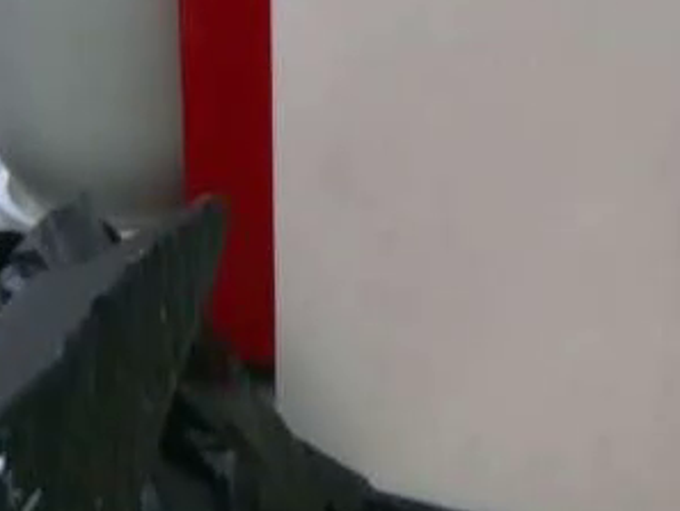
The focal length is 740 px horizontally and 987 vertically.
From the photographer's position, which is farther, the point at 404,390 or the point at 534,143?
the point at 404,390

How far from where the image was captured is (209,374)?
0.62 metres

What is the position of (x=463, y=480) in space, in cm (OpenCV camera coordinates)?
(11.0, 14.8, 65.2)

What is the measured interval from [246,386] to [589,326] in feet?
0.95

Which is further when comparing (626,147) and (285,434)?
(285,434)

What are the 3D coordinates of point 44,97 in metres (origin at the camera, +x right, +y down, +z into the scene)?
(-0.335, -0.138, 0.922)

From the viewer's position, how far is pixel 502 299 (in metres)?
0.59

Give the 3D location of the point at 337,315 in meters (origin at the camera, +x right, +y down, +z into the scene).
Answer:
(0.001, 0.039, 0.653)

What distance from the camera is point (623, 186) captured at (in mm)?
532

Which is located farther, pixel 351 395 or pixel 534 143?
pixel 351 395

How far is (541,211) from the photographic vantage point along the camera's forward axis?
0.56 meters

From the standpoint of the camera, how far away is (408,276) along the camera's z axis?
24.34 inches

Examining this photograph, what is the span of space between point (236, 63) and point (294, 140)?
0.578ft

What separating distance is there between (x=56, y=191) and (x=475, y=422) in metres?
0.60

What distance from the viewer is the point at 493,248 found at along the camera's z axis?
0.58 m

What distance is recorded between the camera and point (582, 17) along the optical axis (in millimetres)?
511

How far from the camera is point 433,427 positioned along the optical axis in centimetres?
64.9

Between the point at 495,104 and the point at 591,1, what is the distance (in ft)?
0.30

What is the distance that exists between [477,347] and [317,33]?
0.754ft

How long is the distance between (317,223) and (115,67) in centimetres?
37.8

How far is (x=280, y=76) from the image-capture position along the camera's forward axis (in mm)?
614
